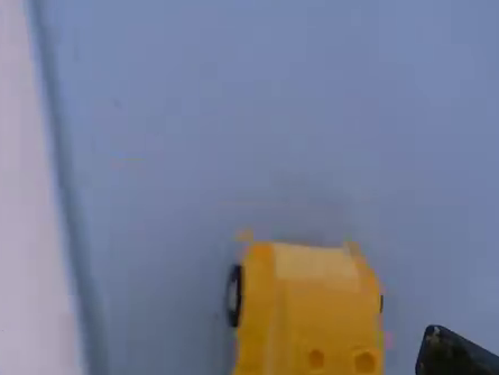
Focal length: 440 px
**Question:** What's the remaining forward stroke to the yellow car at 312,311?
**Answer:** 40 millimetres

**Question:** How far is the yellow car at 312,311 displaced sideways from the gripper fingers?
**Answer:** 35 millimetres right

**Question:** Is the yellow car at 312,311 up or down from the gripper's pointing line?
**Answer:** down

